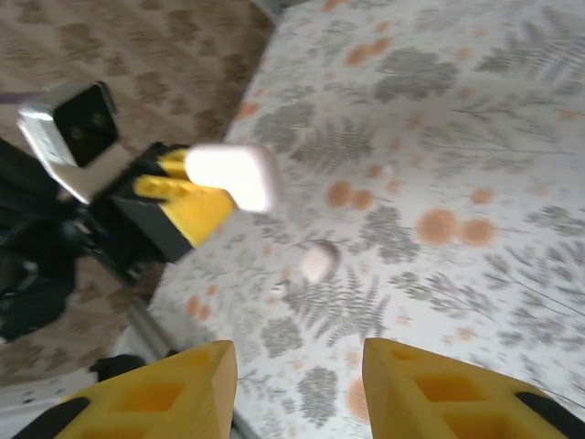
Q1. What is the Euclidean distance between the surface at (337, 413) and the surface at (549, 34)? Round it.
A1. 18 inches.

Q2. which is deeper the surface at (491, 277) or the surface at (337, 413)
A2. The surface at (337, 413).

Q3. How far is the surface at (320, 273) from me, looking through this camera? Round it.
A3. 17 inches.

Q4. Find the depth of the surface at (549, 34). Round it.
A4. 14 inches.

